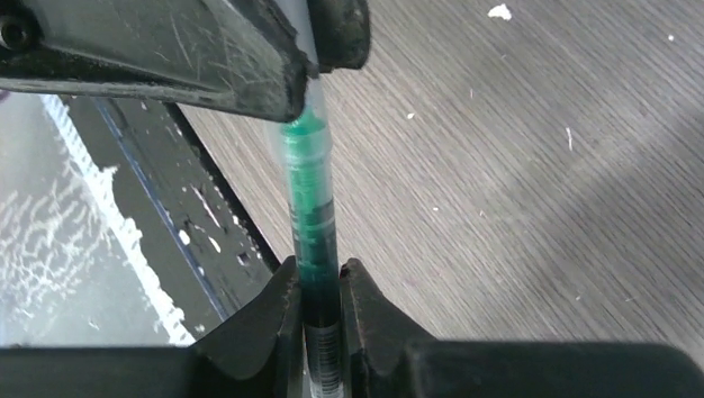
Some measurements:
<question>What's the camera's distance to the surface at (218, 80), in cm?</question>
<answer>8 centimeters</answer>
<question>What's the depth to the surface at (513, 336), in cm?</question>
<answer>23 centimeters</answer>
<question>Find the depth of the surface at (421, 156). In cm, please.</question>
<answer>25 centimeters</answer>
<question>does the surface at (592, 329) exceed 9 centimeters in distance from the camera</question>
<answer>yes</answer>
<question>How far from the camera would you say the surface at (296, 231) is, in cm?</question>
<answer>10 centimeters</answer>
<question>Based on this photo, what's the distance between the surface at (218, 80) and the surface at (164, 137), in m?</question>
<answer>0.31 meters</answer>
